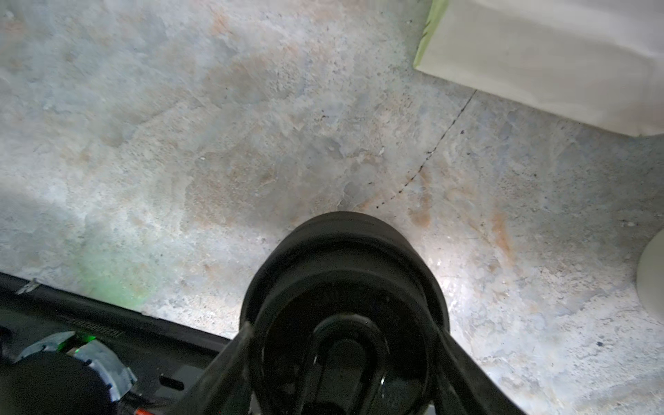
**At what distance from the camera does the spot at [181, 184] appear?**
0.13 meters or so.

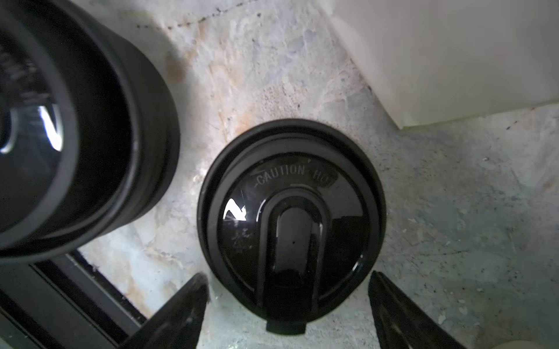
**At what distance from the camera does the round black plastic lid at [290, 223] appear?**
0.08 meters or so.

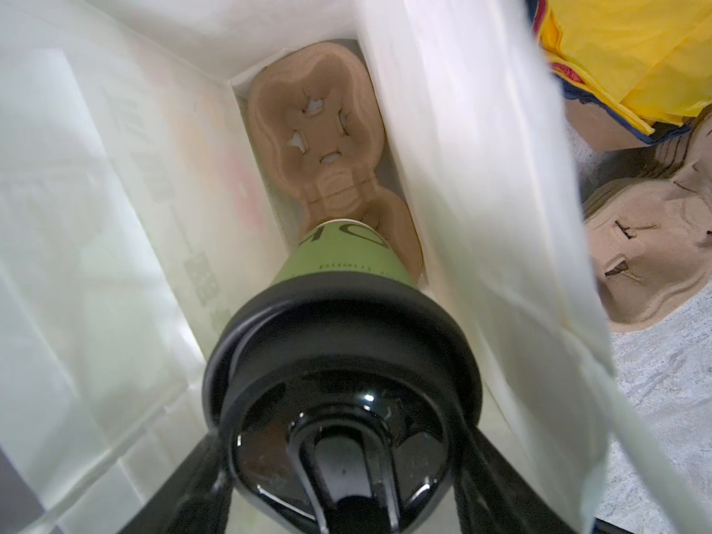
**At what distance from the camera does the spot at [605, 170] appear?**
0.30 meters or so.

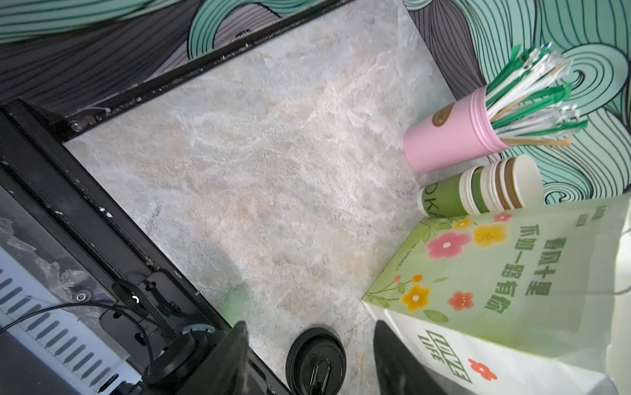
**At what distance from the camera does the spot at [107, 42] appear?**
0.25 meters or so.

